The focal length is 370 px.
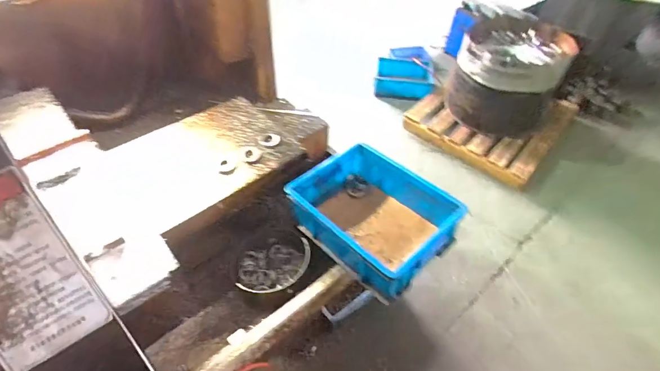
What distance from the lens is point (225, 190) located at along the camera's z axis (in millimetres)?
867

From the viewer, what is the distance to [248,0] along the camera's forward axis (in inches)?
41.94

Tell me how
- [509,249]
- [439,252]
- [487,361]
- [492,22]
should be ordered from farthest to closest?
[492,22] → [509,249] → [487,361] → [439,252]

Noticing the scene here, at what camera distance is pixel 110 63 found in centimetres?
116.5

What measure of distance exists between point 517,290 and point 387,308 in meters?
0.59

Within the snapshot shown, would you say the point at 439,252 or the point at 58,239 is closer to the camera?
the point at 58,239

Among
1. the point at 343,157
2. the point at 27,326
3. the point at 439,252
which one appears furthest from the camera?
the point at 343,157

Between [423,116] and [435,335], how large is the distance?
1304 millimetres

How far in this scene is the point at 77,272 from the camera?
1.182ft

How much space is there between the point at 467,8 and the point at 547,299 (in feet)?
6.27

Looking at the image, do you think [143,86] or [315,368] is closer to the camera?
[143,86]

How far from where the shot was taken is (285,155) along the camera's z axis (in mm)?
931

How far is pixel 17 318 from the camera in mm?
336

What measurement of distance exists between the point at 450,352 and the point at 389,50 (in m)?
1.98

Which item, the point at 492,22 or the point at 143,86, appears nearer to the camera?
the point at 143,86

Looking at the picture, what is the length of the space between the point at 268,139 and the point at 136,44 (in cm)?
59.5

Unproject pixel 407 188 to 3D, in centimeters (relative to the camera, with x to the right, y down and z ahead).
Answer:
(19.4, 0.6, 92.7)

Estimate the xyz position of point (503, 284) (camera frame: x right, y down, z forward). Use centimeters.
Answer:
(81.0, 46.3, 172.6)

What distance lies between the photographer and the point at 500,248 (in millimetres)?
1914

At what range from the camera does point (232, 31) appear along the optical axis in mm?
1110

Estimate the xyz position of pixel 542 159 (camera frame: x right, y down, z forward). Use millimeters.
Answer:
(1161, -143, 2027)

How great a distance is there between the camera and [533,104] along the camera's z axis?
2.22 meters

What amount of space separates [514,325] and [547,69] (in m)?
1.35
